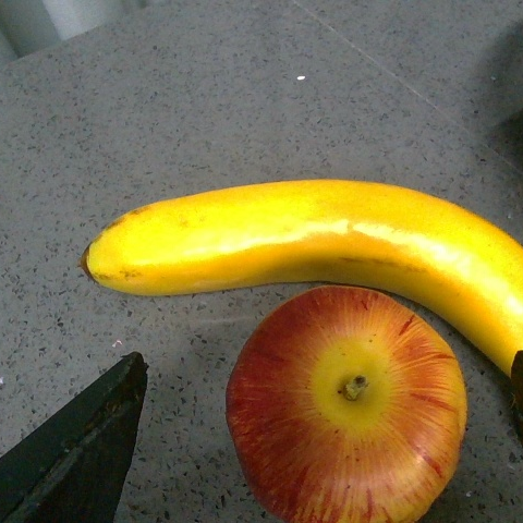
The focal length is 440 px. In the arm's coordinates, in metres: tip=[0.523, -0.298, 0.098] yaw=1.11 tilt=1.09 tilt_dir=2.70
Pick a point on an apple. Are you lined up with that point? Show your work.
Apple: at (347, 402)
Spot straight below the gripper: (318, 371)
Error right in the image ≈ 0.007 m
Error up in the image ≈ -0.008 m
Image right, in the arm's axes = (cos(yaw), sin(yaw)) = (cos(1.11), sin(1.11)) = (0.445, 0.896)
Image up, in the arm's axes = (-sin(yaw), cos(yaw)) = (-0.896, 0.445)
Move = error right × image right + error up × image up = 0.007 × (0.445, 0.896) + (-0.008) × (-0.896, 0.445) = (0.010, 0.003) m
New position = tip + move = (0.523, -0.298) + (0.010, 0.003) = (0.533, -0.295) m
Length of the move = √(0.010² + 0.003²) = 0.010 m
Lined up (within 0.02 m)? 0.010 < 0.02, so yes
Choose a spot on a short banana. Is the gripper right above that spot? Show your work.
Short banana: at (336, 245)
Spot straight below the gripper: (318, 371)
Error right in the image ≈ 0.010 m
Error up in the image ≈ 0.057 m
Image right, in the arm's axes = (cos(yaw), sin(yaw)) = (cos(1.11), sin(1.11)) = (0.445, 0.896)
Image up, in the arm's axes = (-sin(yaw), cos(yaw)) = (-0.896, 0.445)
Move = error right × image right + error up × image up = 0.010 × (0.445, 0.896) + 0.057 × (-0.896, 0.445) = (-0.047, 0.034) m
New position = tip + move = (0.523, -0.298) + (-0.047, 0.034) = (0.476, -0.264) m
Length of the move = √((-0.047)² + 0.034²) = 0.058 m
Lined up (within 0.02 m)? 0.058 ≥ 0.02, so no
